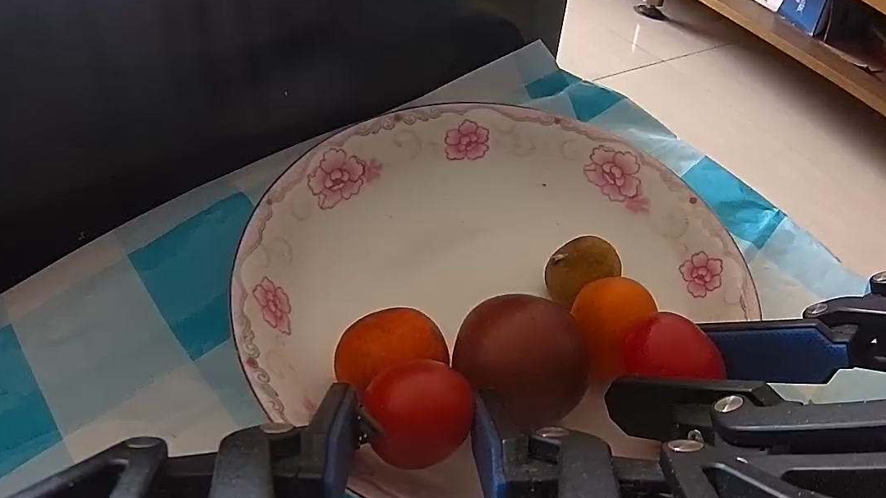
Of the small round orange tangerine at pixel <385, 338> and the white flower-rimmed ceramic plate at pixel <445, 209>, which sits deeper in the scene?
The white flower-rimmed ceramic plate
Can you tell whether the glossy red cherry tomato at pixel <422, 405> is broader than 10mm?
Yep
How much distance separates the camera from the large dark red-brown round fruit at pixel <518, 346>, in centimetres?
17.0cm
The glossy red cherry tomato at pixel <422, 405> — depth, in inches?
5.6in
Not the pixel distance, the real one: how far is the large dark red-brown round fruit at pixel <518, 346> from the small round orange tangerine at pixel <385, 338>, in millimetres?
38mm
